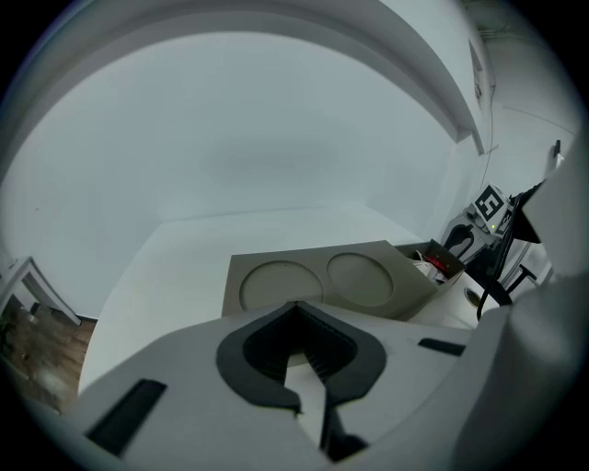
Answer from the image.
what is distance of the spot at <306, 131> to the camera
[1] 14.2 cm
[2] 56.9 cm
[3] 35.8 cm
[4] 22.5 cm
[3]
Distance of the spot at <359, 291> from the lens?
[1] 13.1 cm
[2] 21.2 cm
[1]
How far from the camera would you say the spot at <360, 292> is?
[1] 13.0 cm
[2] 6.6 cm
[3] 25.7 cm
[1]
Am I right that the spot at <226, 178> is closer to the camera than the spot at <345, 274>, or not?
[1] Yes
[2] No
[2]
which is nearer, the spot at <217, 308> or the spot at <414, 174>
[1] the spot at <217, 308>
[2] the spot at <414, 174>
[1]
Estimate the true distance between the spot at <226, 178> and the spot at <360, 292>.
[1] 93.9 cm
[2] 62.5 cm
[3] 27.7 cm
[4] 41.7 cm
[4]
